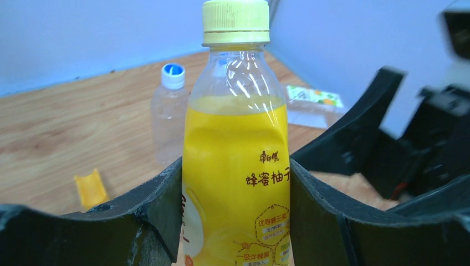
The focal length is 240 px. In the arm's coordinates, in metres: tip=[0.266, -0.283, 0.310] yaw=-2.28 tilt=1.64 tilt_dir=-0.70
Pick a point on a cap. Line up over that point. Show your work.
Cap: at (236, 22)
Spot straight below the gripper: (237, 163)
Offset right in the image ~ -0.018 m
Offset up in the image ~ 0.008 m
Image right, in the arm's axes = (cos(yaw), sin(yaw)) = (cos(-2.28), sin(-2.28)) = (-0.651, -0.759)
Image up, in the arm's axes = (-sin(yaw), cos(yaw)) = (0.759, -0.651)
Move = offset right * image right + offset up * image up = -0.018 * (-0.651, -0.759) + 0.008 * (0.759, -0.651) = (0.018, 0.008) m
Target = tip + move = (0.266, -0.283) + (0.018, 0.008) = (0.284, -0.275) m
Length of the move = sqrt(0.018**2 + 0.008**2) = 0.01970 m
Lined up before moving (within 0.02 m)? 0.01970 < 0.02, so yes
